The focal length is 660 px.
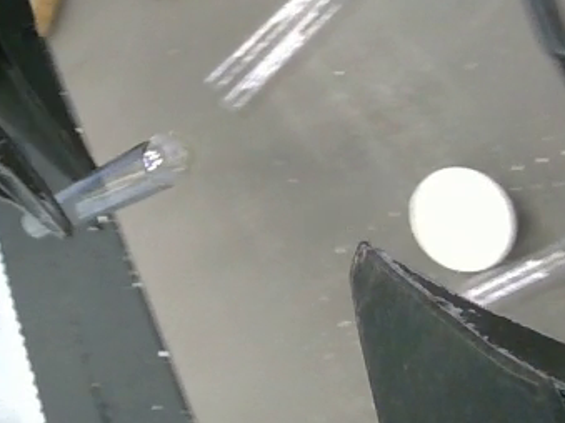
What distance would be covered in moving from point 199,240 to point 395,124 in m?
0.147

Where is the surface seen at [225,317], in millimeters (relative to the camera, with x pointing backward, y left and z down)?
(-412, 36, 66)

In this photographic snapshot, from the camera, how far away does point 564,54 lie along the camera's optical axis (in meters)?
0.160

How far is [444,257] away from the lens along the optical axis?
351mm

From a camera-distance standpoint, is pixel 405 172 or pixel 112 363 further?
pixel 112 363

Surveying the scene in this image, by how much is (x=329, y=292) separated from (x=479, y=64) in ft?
0.496

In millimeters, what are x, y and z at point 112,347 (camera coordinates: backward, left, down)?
(-445, 118, 94)

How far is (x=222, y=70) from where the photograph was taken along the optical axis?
1.503 ft

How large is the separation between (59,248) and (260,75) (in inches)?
8.09

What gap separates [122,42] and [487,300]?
34.0 centimetres

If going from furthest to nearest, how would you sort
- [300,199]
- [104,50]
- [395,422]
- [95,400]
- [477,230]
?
[104,50] → [95,400] → [300,199] → [477,230] → [395,422]

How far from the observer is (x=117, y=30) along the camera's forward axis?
521 millimetres

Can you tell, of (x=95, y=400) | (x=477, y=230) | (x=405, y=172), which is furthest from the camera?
(x=95, y=400)

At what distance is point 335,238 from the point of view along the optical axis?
389 mm

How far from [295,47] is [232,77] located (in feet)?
0.164

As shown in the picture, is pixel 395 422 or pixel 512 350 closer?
pixel 512 350

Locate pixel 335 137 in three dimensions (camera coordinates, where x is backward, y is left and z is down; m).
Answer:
(-0.403, -0.031, -0.045)

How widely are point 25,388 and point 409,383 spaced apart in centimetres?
42.5

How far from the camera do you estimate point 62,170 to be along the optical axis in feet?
0.889

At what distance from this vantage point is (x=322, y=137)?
0.408 meters

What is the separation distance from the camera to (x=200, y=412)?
405 millimetres

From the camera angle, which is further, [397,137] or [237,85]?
[237,85]

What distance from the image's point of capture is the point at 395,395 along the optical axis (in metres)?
0.127
